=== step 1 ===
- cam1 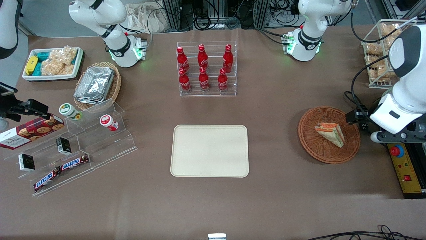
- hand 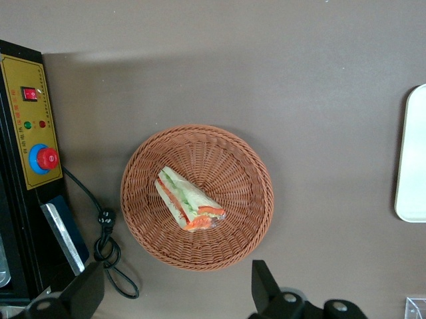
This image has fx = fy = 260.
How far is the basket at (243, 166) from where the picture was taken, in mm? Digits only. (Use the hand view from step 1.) 503
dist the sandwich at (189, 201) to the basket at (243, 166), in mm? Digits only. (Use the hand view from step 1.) 132
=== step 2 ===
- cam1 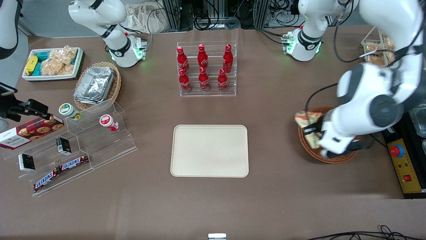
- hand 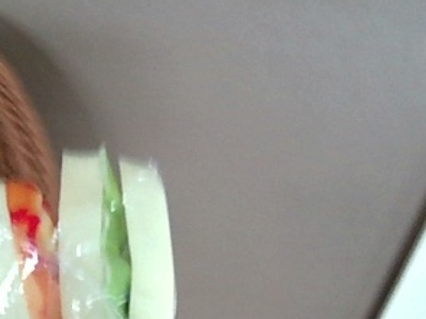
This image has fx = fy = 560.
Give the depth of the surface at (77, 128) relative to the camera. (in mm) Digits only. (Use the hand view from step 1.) 538
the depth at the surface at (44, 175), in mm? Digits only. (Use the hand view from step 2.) 344
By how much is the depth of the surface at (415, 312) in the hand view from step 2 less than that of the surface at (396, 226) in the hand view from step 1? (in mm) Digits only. 92
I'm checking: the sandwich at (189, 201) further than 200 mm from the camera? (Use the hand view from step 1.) yes
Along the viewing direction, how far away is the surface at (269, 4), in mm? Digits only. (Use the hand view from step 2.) 374
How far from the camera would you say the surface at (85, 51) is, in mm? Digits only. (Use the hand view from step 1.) 508
